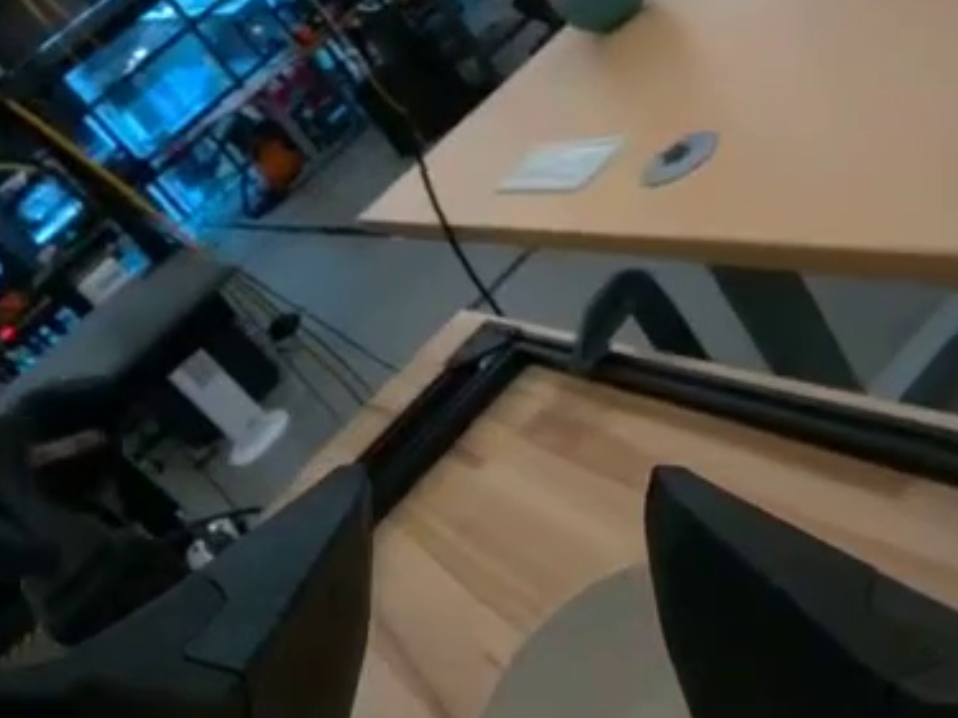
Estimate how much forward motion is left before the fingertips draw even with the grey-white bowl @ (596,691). around 217 mm
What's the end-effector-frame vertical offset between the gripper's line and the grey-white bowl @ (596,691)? 235 mm down
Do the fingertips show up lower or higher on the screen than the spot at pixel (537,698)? higher
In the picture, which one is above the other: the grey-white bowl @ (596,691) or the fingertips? the fingertips
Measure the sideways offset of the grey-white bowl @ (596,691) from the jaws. 66 mm to the right
